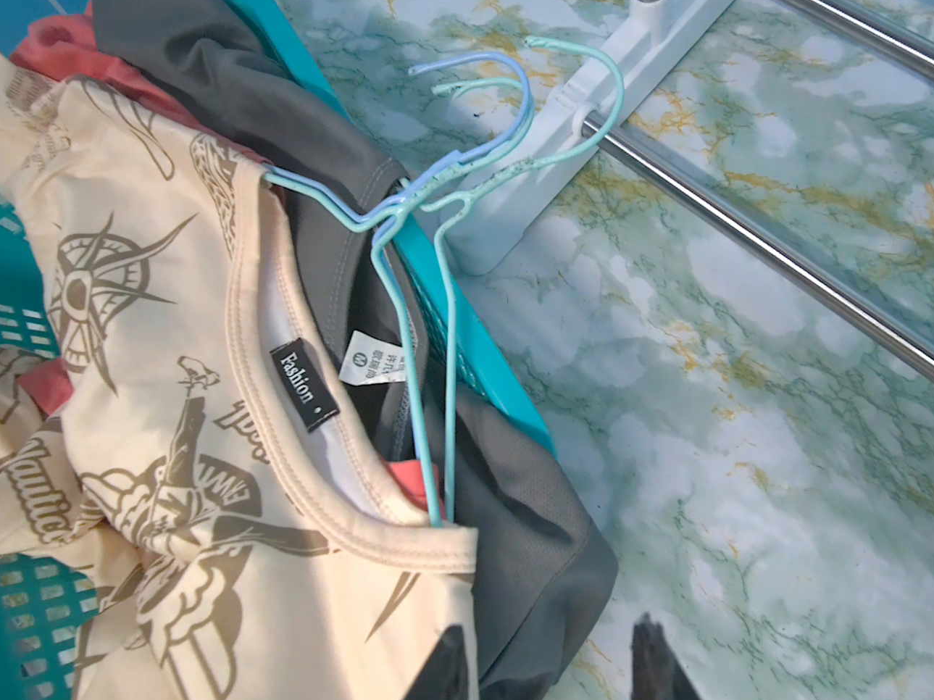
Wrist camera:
The beige t-shirt at (151, 372) on the left side of the tool? Answer in JSON.
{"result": true}

whats the distance to the dark grey garment at (535, 524) from the gripper fingers
Answer in centimeters. Roughly is fine. Answer in JSON.
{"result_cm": 9}

